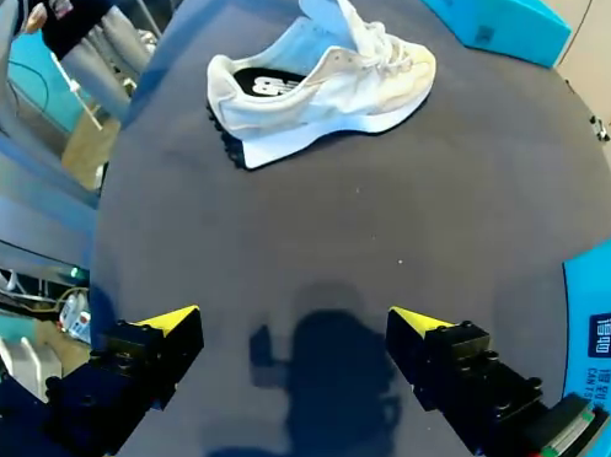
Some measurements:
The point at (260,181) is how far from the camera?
28.0 cm
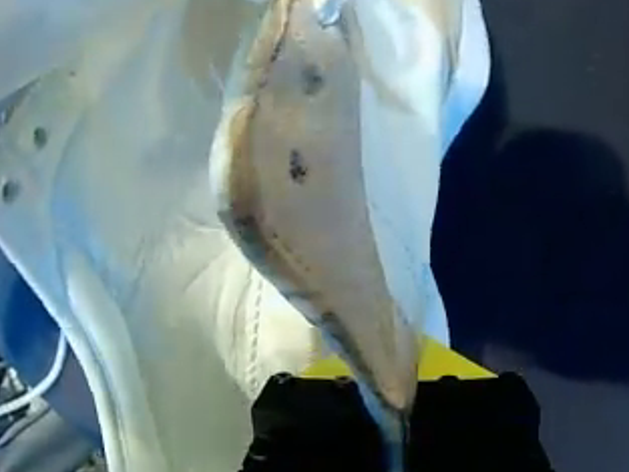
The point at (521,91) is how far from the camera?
19.1 cm
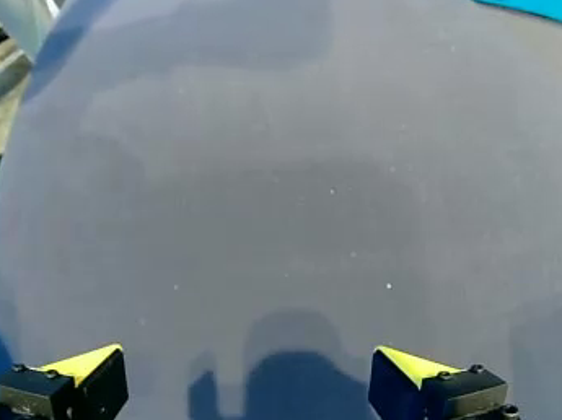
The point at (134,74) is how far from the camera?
33.7 cm
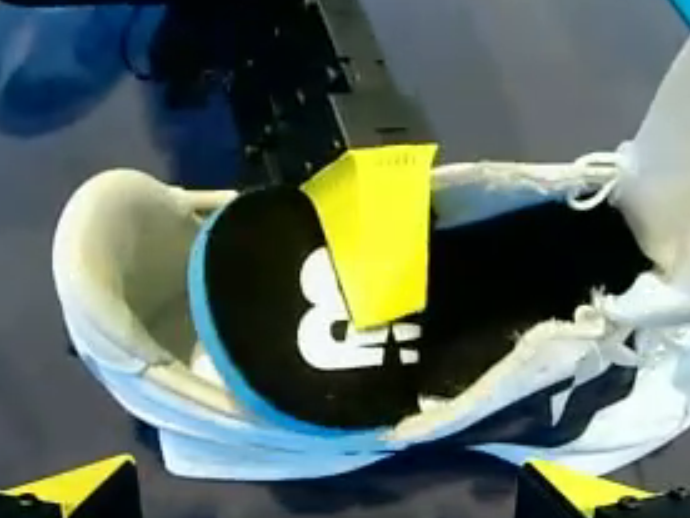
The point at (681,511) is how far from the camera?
7.0 cm
